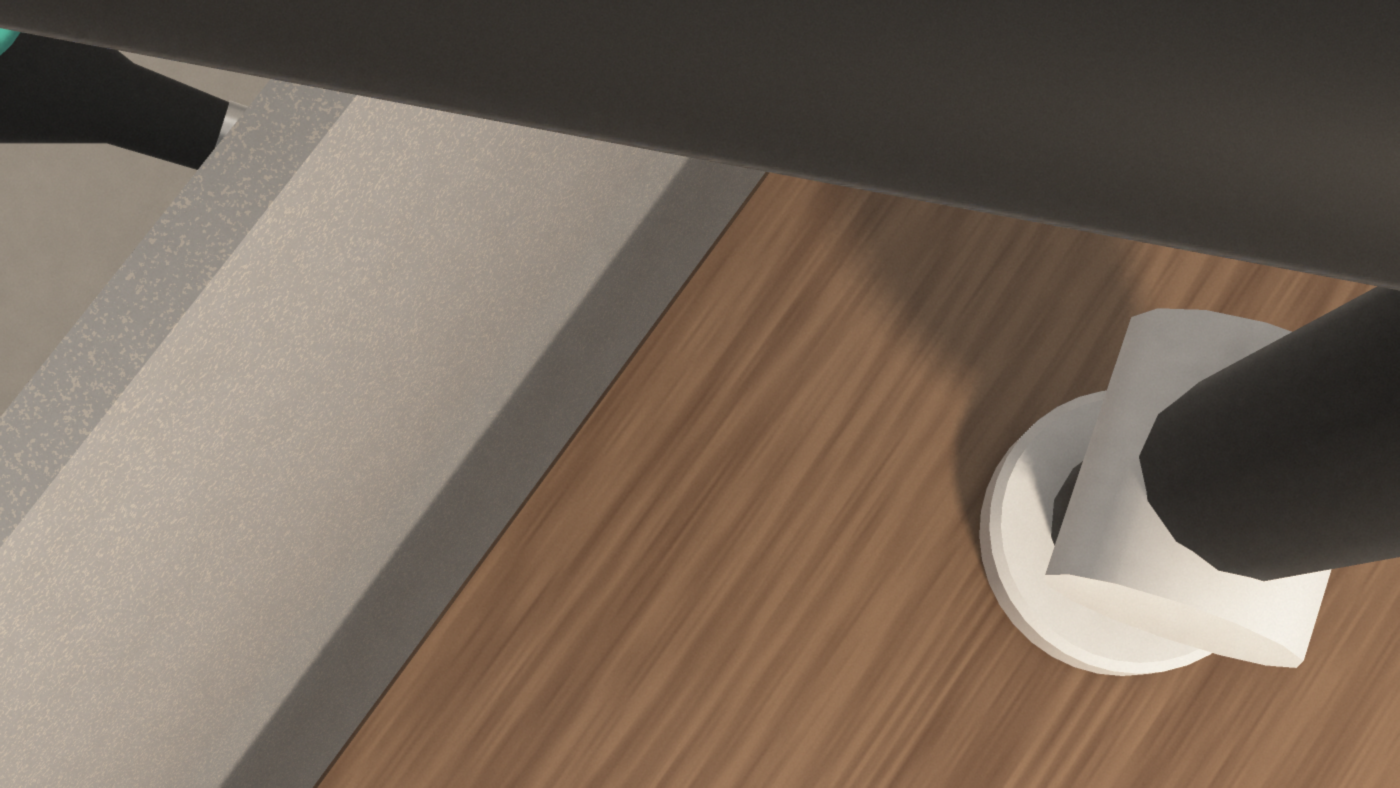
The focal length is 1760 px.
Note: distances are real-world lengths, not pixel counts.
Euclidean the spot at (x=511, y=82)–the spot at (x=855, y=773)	49 centimetres.
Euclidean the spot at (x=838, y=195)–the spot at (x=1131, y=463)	24 centimetres.
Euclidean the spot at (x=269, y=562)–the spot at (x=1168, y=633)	32 centimetres.
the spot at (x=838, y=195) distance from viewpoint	77 centimetres.
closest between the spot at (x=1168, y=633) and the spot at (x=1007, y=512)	The spot at (x=1168, y=633).
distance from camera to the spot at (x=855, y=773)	72 centimetres.
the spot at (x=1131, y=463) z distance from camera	57 centimetres.
